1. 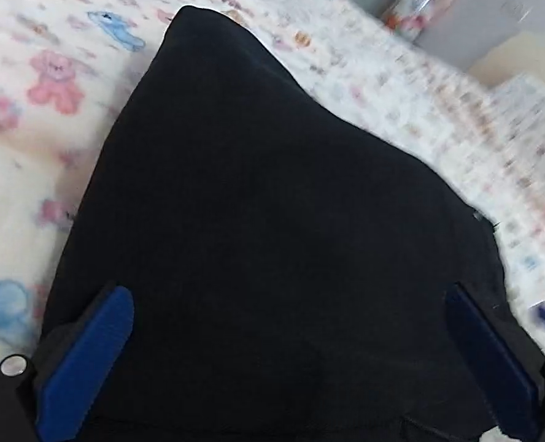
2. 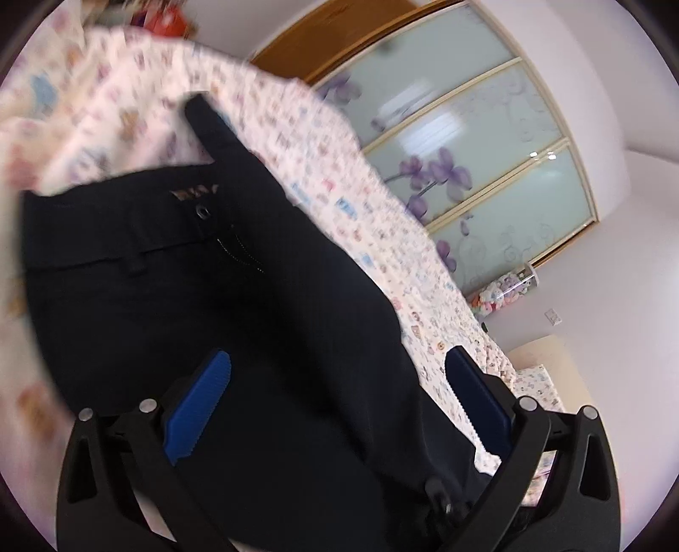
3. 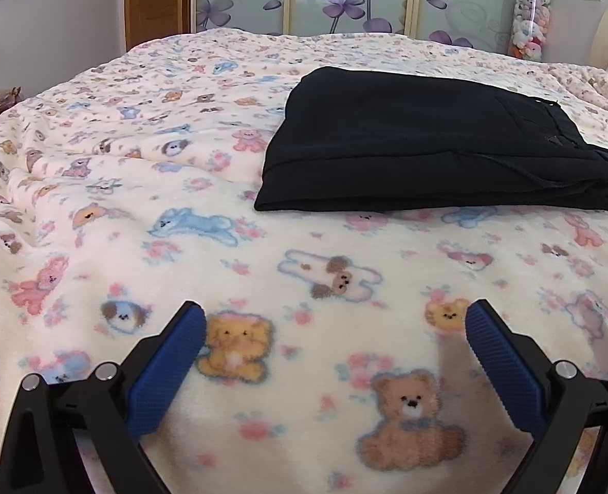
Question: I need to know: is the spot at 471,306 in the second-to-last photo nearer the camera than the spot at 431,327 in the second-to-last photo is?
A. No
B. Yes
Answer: A. No

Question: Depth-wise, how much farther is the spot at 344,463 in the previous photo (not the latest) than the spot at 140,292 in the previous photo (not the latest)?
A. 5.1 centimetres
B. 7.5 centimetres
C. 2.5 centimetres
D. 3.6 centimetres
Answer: A. 5.1 centimetres

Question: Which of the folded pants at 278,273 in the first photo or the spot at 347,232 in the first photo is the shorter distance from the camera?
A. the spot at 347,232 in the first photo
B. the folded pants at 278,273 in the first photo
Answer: B. the folded pants at 278,273 in the first photo

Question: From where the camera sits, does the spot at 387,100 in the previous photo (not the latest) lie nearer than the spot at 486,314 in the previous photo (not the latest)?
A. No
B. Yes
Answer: B. Yes

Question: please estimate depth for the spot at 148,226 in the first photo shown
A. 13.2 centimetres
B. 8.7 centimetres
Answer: A. 13.2 centimetres

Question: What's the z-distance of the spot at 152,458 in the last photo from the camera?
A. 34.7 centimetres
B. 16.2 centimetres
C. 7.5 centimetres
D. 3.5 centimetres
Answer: C. 7.5 centimetres

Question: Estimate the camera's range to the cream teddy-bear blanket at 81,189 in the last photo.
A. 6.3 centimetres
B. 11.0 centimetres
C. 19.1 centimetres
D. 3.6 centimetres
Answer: C. 19.1 centimetres

